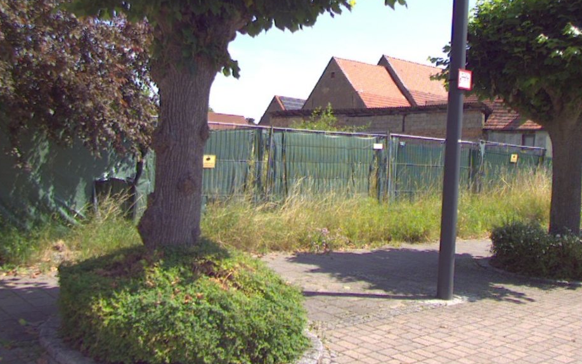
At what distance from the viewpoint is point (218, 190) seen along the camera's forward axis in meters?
10.8

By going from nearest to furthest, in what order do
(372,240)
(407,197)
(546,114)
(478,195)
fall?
(546,114) → (372,240) → (407,197) → (478,195)

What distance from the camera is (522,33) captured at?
8.48 metres

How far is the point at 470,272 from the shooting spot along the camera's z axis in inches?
344

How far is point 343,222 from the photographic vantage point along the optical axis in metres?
10.7

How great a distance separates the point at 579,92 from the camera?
875 centimetres

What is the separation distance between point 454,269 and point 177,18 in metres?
5.67

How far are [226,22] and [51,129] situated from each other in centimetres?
403

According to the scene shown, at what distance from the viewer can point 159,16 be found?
4.66m

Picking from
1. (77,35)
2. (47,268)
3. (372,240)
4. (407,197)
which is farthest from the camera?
(407,197)

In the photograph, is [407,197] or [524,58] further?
[407,197]

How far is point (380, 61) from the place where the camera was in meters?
61.0

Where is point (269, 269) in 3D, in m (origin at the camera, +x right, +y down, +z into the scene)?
(-0.28, 1.07, 8.01)

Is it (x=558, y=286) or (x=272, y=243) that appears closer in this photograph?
(x=558, y=286)

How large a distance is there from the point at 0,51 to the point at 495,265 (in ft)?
23.4

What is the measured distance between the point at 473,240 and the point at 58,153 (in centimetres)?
759

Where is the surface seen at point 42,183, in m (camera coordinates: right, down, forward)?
(-3.23, 0.02, 8.02)

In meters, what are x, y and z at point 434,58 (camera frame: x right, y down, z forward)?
(2.11, -1.76, 9.38)

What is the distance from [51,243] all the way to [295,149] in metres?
5.56

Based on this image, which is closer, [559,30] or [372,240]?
[559,30]

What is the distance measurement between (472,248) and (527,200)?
17.6 ft

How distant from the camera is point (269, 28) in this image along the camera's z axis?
565 cm

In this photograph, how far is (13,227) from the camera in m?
7.07
